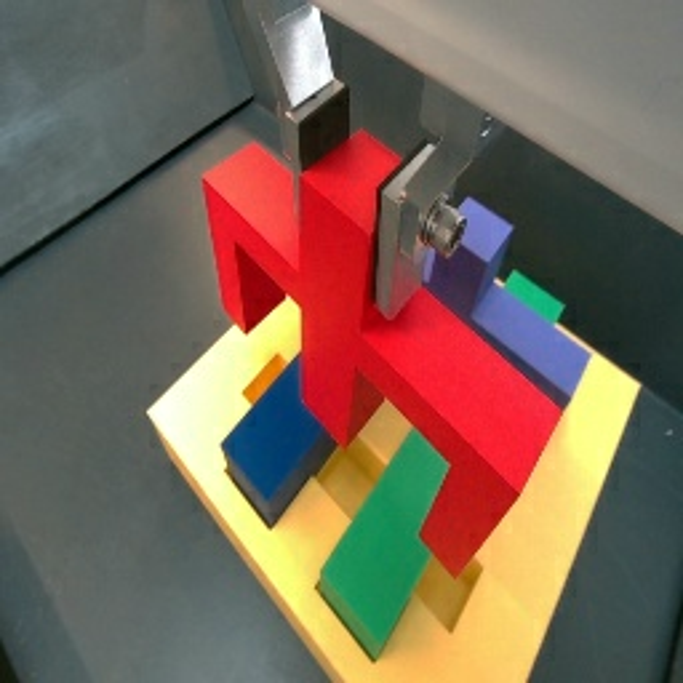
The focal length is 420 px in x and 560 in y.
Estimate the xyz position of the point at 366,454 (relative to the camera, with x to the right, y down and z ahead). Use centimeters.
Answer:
(2.0, 5.3, 25.9)

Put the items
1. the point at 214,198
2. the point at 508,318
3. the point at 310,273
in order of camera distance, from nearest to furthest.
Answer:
1. the point at 310,273
2. the point at 214,198
3. the point at 508,318

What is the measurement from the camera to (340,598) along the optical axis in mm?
192

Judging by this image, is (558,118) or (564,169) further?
(564,169)

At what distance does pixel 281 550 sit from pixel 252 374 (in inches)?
3.49

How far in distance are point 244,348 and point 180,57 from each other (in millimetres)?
324

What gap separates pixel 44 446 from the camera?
0.999ft

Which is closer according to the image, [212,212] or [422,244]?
[422,244]

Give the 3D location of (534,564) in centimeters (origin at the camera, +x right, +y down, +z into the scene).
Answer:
(10.9, 9.1, 22.4)

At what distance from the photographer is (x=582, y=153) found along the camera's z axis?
0.205 ft

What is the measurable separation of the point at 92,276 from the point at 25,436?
12.3 centimetres

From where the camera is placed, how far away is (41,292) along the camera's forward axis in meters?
0.372

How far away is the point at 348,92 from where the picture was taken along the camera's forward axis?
13.1 centimetres

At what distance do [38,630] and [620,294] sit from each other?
1.470 ft

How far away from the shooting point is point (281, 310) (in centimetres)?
30.0

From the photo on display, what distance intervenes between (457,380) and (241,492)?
0.482ft

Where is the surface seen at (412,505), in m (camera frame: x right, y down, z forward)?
(0.039, 0.062, 0.209)

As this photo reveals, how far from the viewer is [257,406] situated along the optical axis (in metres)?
0.232

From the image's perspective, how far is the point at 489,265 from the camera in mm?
225

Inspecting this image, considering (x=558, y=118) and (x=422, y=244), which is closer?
(x=558, y=118)

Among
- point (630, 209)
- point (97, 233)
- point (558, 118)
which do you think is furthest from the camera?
point (97, 233)

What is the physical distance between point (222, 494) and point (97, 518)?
0.111 m

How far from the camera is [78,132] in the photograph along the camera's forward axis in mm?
411
